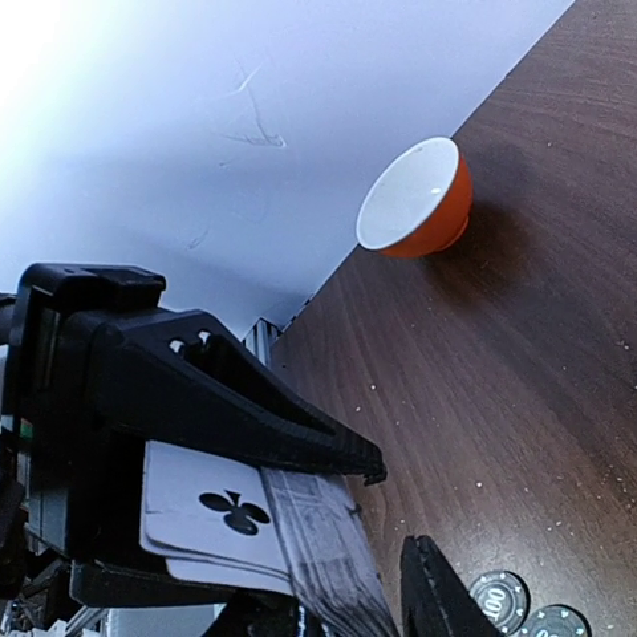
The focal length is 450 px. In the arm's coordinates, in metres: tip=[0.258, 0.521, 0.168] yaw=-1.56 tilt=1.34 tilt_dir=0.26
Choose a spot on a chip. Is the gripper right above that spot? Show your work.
Chip: pixel (499, 591)
Going straight down, the gripper lands at: (349, 557)
Offset right in the picture ≈ -0.048 m (as if seen from straight overhead; perspective puts the point's pixel right of the landing spot)
Offset up in the picture ≈ 0.015 m (as if seen from straight overhead; perspective puts the point's pixel below the landing spot)
Picture right, in the arm's axes = (cos(yaw), sin(yaw)) = (cos(-1.56), sin(-1.56)) = (0.011, -1.000)
Picture up, in the arm's axes = (-sin(yaw), cos(yaw)) = (1.000, 0.011)
Move = offset right * picture right + offset up * picture up = -0.048 * (0.011, -1.000) + 0.015 * (1.000, 0.011) = (0.014, 0.048) m
New position = tip + move = (0.258, 0.521) + (0.014, 0.048) = (0.272, 0.569) m
Length of the move = sqrt(0.014^2 + 0.048^2) = 0.050 m
Lined up (within 0.02 m)? 0.050 >= 0.02, so no
